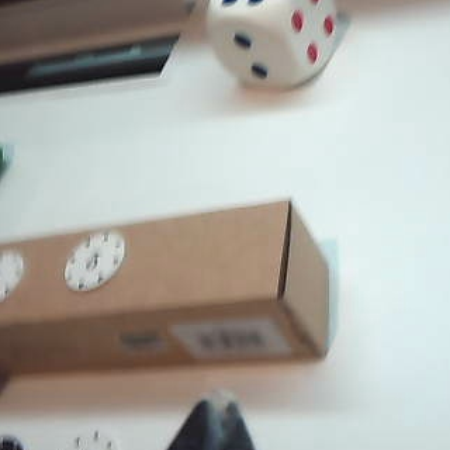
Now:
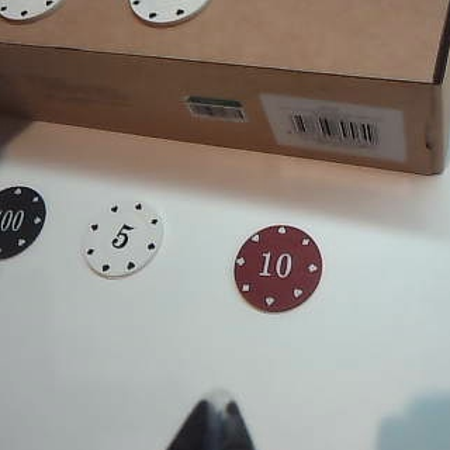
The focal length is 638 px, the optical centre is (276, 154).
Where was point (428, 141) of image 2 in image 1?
[300, 335]
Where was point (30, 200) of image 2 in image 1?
[11, 446]
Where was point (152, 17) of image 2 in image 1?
[81, 287]
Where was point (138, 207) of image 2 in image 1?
[96, 435]
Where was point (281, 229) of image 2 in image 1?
hidden
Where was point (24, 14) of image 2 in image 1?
out of view
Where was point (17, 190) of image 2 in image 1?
[0, 439]
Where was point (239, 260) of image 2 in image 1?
out of view
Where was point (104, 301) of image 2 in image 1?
out of view
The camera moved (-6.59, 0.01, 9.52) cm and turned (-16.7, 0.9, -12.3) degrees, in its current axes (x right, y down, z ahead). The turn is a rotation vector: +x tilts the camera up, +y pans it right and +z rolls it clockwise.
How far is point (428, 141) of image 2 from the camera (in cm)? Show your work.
In image 1: (300, 335)
Lens distortion: small
Corrected for the turn = (300, 335) rotated by (16.7, -0.9, 12.3) degrees = (271, 146)
Shift in x = 271 − 428 = -157 px
Pixels from centre = 271 − 276 = -5 px
Depth = (focal length × move right − pixels from centre × move ahead) ÷ shift = (638 × (-6.59) − (-5) × 9.52) ÷ (-157) = (-4204.42 − (-47.6)) ÷ (-157) = -4156.82 ÷ (-157) = 26.5 cm
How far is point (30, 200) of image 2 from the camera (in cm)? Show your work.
In image 1: (11, 446)
Lens distortion: small
Corrected for the turn = (11, 446) rotated by (16.7, -0.9, 12.3) degrees = (-15, 187)
Shift in x = -15 − 30 = -45 px
Pixels from centre = -15 − 276 = -291 px
Depth = (focal length × move right − pixels from centre × move ahead) ÷ shift = (638 × (-6.59) − (-291) × 9.52) ÷ (-45) = (-4204.42 − (-2770.32)) ÷ (-45) = -1434.1 ÷ (-45) = 31.9 cm
